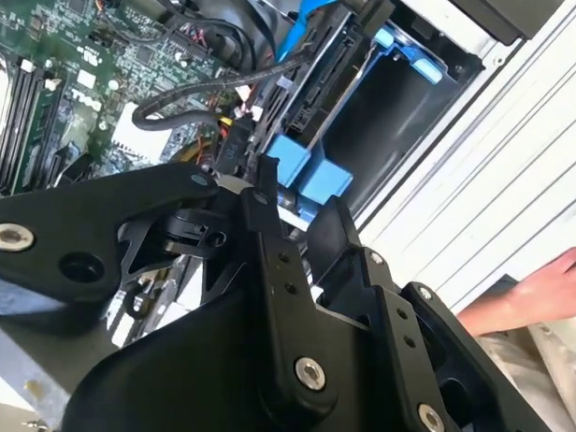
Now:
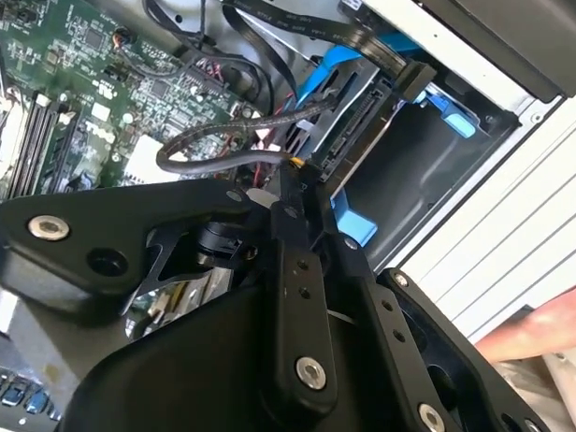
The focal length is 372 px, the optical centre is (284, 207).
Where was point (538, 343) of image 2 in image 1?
[522, 315]
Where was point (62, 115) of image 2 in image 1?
[47, 81]
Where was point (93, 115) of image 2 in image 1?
[78, 82]
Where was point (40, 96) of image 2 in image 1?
[25, 62]
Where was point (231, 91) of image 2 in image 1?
[215, 56]
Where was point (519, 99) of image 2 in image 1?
[482, 42]
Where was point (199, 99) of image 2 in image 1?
[184, 65]
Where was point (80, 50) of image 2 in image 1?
[64, 15]
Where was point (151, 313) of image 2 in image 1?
[141, 283]
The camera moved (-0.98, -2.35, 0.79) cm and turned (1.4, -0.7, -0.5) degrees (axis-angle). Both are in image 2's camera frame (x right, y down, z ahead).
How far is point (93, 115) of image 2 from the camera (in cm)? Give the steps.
In image 1: (78, 82)
Lens distortion: small
With the camera's turn undone = (78, 82) rotated by (-1.4, 0.7, 0.5) degrees = (87, 91)
Parallax in y = 91 - 115 = -24 px
Pixels from centre = 91 - 207 = -116 px
Depth = (focal length * move down - pixels from centre * move ahead) / parallax = (372 * (-2.35) - (-116) * 0.79) / (-24) = (-874.2 - (-91.64)) / (-24) = -782.56 / (-24) = 32.6 cm
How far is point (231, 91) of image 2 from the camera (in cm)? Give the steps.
In image 1: (215, 56)
Lens distortion: small
With the camera's turn undone = (215, 56) rotated by (-1.4, 0.7, 0.5) degrees = (222, 66)
Parallax in y = 66 - 91 = -25 px
Pixels from centre = 66 - 207 = -141 px
Depth = (focal length * move down - pixels from centre * move ahead) / parallax = (372 * (-2.35) - (-141) * 0.79) / (-25) = (-874.2 - (-111.39)) / (-25) = -762.81 / (-25) = 30.5 cm
